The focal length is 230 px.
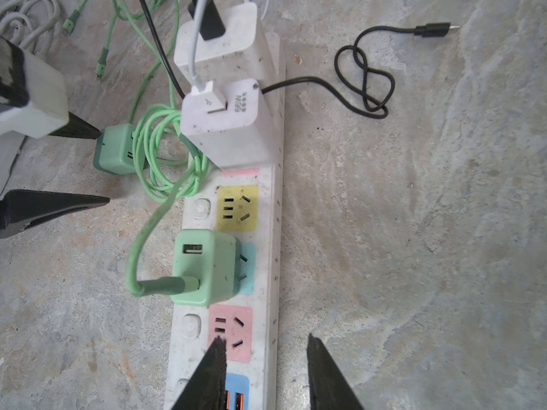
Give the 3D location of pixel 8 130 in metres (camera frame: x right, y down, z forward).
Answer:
(-0.163, -0.043, 0.139)

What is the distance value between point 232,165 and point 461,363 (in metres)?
0.201

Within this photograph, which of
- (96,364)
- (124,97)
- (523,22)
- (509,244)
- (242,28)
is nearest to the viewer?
(242,28)

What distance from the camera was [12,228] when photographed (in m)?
0.171

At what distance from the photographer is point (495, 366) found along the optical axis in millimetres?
145

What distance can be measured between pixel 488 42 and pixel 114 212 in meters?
0.371

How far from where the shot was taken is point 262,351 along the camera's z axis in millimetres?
154

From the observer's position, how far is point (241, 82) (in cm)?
13.7

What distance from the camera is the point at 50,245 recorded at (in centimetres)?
26.6

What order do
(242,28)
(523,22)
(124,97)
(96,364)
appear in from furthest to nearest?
1. (124,97)
2. (96,364)
3. (523,22)
4. (242,28)

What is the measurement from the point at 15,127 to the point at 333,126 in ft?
0.732

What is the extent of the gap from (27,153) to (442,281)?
49.6 cm

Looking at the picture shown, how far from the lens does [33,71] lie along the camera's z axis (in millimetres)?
153

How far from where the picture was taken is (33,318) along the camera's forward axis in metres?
0.250

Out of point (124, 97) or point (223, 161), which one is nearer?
point (223, 161)

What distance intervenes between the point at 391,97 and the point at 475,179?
0.087m

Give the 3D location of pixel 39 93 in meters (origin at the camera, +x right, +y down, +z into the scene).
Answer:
(-0.153, -0.068, 0.150)

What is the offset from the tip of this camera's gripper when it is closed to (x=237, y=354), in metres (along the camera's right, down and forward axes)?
(-0.024, 0.043, 0.065)

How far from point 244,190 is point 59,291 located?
0.250 m

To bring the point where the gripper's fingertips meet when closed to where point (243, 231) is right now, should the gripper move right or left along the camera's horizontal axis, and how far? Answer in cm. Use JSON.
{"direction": "left", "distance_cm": 2.1}

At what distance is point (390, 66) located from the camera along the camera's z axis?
0.207 m

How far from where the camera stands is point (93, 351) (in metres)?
0.221

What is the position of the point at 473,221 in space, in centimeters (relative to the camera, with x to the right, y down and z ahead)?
(14.1, 1.1, 16.6)

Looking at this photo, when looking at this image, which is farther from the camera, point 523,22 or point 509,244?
point 523,22

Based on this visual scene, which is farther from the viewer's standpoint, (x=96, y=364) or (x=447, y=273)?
(x=96, y=364)

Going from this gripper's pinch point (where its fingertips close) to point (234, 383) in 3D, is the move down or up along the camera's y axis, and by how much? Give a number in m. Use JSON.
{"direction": "down", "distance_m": 0.060}

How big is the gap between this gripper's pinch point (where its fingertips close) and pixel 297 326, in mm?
95
